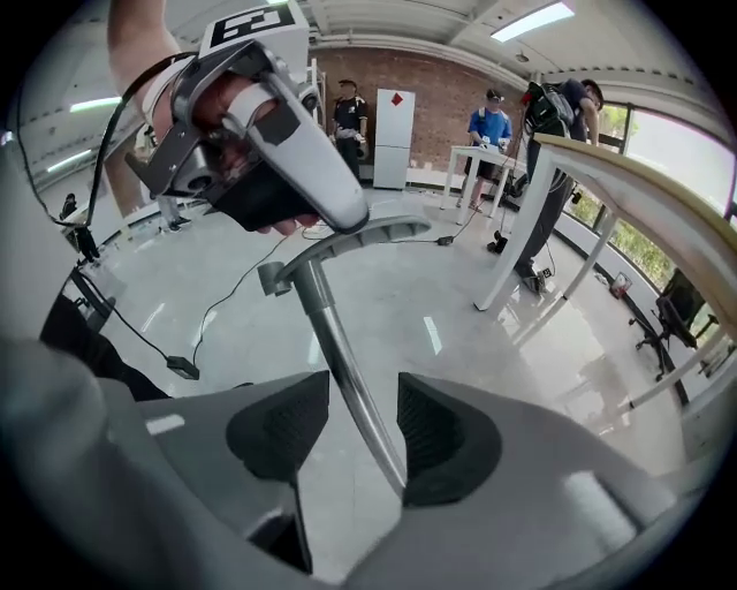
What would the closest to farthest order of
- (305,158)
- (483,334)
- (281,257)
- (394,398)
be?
(305,158)
(394,398)
(483,334)
(281,257)

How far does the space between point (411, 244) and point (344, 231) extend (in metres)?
1.178

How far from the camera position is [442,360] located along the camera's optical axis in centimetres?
57.7

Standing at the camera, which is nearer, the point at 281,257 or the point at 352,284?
the point at 352,284

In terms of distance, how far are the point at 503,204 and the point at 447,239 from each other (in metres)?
3.064

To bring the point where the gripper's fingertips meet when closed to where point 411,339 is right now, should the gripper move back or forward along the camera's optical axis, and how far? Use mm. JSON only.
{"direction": "forward", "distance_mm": 534}

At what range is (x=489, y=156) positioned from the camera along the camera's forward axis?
3.503ft

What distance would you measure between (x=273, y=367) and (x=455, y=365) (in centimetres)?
64.0

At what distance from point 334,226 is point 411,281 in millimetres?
835

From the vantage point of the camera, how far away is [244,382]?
478 mm

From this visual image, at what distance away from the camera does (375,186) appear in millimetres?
2482

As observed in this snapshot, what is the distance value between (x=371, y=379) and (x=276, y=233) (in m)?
1.290

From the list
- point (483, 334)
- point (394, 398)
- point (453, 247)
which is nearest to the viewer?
point (394, 398)

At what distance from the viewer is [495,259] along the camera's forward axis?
1131mm

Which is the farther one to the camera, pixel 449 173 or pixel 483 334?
pixel 449 173

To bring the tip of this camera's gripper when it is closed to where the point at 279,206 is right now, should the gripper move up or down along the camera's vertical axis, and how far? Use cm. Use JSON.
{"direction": "up", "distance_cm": 11.6}

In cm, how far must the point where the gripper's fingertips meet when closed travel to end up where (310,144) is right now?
13.3

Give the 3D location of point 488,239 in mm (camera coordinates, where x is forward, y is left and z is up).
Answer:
(1400, -1138, 493)

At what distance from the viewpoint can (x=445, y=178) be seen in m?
2.802

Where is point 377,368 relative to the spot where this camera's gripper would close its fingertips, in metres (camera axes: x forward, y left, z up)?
(0.448, -0.040, -0.204)

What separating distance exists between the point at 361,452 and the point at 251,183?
578mm

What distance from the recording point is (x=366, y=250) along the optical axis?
1.095 meters

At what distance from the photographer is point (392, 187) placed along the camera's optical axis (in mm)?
2480

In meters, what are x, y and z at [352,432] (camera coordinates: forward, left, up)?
(0.408, 0.040, -0.394)

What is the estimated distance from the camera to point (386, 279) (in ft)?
2.931

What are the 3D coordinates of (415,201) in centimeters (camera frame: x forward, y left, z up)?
(210.5, -63.4, 119.9)

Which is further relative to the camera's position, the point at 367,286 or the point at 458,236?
the point at 458,236
